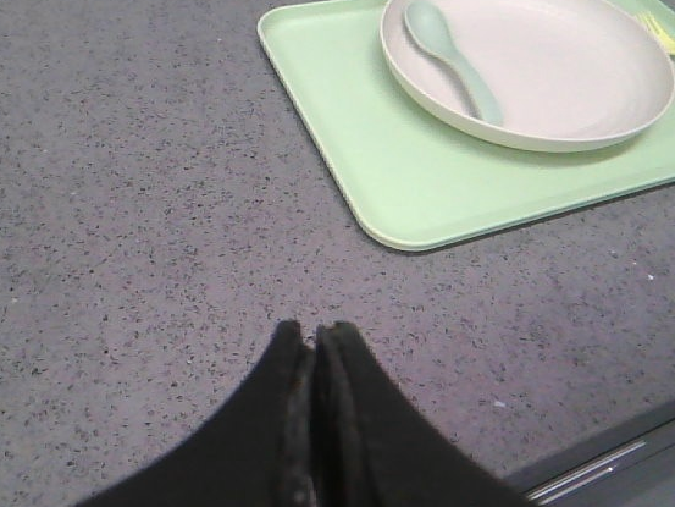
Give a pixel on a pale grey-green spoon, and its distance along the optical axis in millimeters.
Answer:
(452, 48), 481 millimeters

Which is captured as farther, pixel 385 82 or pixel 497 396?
pixel 385 82

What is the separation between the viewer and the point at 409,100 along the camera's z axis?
0.449m

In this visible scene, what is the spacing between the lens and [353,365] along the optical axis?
0.327 feet

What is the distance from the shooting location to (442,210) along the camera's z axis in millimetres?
382

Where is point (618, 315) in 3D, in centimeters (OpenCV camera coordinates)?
(16.0, 3.5, 35.0)

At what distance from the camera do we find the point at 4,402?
0.286 metres

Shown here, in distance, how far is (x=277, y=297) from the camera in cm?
33.5

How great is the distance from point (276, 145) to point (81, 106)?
5.59 inches

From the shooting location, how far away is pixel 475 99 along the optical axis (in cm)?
44.0

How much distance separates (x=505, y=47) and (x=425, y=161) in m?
0.165

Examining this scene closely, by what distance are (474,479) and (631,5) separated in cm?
61.7

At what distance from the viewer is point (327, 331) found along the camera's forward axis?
0.374ft

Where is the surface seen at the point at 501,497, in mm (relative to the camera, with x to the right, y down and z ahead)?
(18, 27, 68)

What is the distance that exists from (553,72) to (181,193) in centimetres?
31.3

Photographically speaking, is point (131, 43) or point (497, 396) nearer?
point (497, 396)

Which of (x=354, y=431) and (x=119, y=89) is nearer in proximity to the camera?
(x=354, y=431)

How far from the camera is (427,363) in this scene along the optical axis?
319mm
